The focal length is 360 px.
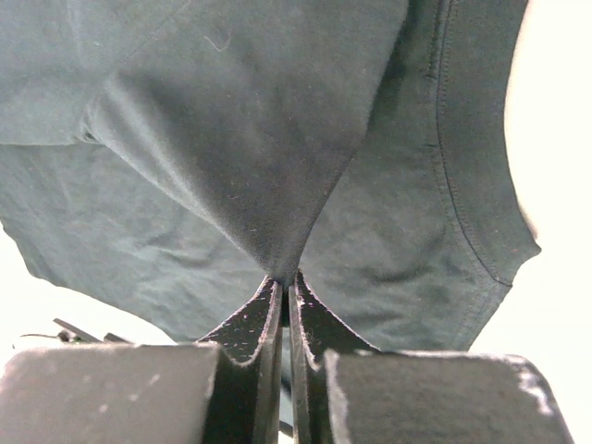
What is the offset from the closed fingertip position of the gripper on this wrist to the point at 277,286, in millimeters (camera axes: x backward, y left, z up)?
(30, 2, 0)

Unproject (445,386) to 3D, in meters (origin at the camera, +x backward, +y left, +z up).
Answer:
(-0.032, -0.013, -0.014)

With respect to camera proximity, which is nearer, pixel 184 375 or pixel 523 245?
pixel 184 375

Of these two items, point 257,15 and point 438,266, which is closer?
point 257,15

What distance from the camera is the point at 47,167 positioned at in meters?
0.379

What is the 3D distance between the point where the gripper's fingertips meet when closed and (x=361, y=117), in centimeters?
7.7

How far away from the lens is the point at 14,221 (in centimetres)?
50.9

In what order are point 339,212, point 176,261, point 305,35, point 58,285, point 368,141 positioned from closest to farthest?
1. point 305,35
2. point 368,141
3. point 339,212
4. point 176,261
5. point 58,285

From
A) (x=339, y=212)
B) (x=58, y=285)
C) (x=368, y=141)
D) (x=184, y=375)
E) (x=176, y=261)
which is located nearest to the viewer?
(x=184, y=375)

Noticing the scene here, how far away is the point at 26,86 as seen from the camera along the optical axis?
0.300 metres

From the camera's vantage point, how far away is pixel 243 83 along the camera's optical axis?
17.2 centimetres

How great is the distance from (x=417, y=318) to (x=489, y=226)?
8.0 centimetres

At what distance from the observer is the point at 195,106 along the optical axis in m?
0.176

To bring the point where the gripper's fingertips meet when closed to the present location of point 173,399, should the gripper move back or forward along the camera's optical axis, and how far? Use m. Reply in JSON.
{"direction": "back", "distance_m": 0.118}

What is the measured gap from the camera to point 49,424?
3.0 centimetres

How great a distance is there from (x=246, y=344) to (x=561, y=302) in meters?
0.179

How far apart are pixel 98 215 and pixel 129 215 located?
0.057 m

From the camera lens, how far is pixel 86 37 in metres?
0.251

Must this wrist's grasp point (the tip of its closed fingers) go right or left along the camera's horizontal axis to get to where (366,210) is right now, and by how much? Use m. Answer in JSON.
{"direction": "right", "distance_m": 0.045}

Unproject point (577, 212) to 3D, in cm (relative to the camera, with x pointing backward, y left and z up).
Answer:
(-15.8, -12.4, 0.6)

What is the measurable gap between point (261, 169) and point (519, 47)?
0.377 ft

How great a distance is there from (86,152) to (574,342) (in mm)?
386

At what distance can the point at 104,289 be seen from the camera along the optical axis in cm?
46.2

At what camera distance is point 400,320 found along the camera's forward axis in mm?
238

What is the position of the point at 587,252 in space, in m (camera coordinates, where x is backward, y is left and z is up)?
(-0.164, -0.134, -0.013)

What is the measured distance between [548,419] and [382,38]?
15.8 cm

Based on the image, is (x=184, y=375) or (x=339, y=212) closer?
(x=184, y=375)
